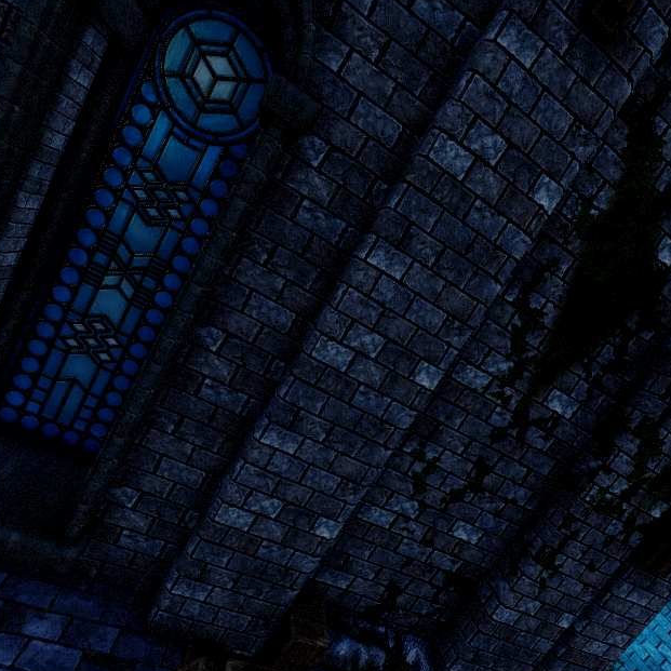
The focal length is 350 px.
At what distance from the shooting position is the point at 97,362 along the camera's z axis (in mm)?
2897

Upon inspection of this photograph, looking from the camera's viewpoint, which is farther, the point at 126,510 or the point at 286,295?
the point at 126,510

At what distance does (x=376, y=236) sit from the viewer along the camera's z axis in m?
2.28

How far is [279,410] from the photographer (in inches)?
97.3

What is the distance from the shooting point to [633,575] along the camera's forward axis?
3.53 metres

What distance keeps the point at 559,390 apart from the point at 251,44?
12.4ft

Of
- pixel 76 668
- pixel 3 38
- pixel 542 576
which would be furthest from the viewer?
pixel 542 576

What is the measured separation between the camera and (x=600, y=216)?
2.78m

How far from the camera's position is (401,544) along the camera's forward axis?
334 cm

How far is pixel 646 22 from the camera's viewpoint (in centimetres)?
218

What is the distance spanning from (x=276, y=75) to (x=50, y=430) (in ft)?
10.8

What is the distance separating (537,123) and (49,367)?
4.07m

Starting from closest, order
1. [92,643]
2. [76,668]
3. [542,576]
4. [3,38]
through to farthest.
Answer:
[3,38] < [76,668] < [92,643] < [542,576]

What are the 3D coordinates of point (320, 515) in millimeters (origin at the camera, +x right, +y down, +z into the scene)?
(-122, 1442, 2758)

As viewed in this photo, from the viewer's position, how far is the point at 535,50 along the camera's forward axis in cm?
212

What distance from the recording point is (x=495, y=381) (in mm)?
3030

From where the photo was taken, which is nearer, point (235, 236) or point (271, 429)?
point (235, 236)

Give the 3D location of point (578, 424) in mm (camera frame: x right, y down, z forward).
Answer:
(2300, 840, 3291)

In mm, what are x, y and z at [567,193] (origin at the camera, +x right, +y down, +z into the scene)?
(1796, -1094, 2693)

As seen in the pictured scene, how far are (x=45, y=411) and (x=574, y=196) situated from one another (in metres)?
4.67

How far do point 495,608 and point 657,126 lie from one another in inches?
174

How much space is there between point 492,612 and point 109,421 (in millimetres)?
4048

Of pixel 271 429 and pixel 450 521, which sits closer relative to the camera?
pixel 271 429
